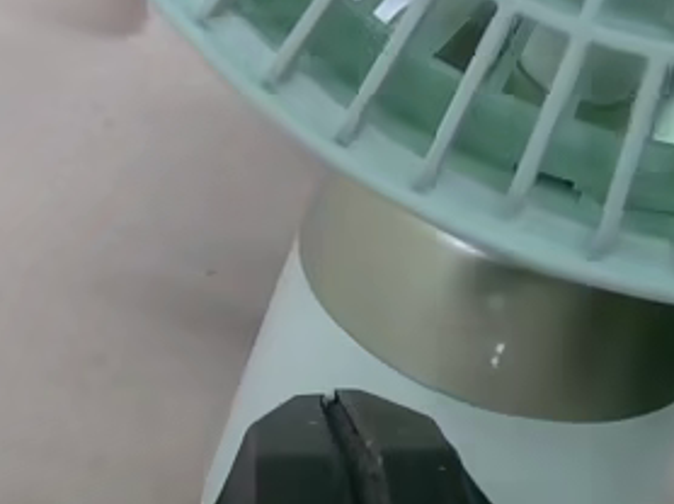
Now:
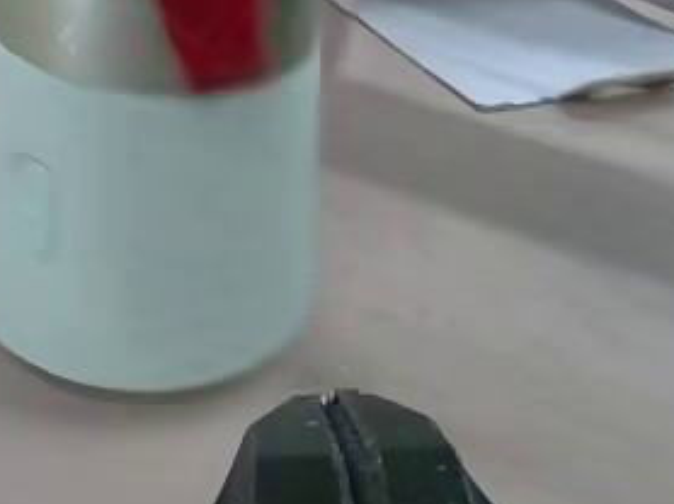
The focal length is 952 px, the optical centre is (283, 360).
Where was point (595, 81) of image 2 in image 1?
hidden
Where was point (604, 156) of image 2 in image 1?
hidden
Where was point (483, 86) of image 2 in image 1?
hidden
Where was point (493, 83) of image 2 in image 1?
hidden
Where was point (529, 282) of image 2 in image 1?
hidden
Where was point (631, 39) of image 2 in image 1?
out of view
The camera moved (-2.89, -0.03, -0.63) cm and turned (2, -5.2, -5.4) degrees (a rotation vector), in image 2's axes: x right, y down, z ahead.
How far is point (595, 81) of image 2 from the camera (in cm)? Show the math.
In image 1: hidden, so can't triangulate
Estimated depth ≈ 37.0 cm
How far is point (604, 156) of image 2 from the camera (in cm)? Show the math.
In image 1: hidden, so can't triangulate
Estimated depth ≈ 32.9 cm
